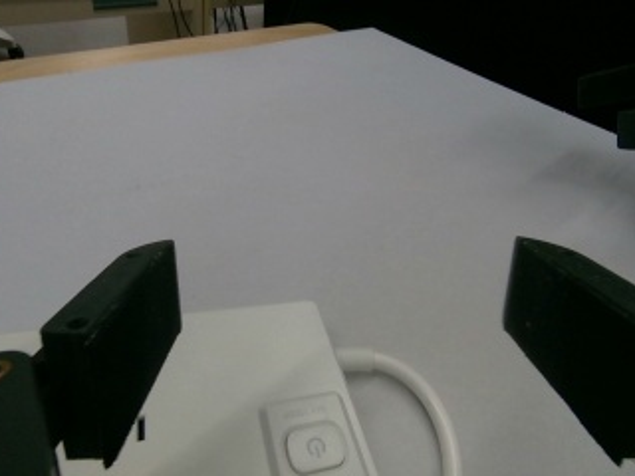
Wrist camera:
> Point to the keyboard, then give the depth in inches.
Not visible
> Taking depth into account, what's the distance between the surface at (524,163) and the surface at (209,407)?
Approx. 12.7 inches
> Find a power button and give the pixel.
(310,447)
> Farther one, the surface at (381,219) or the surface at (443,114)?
The surface at (443,114)
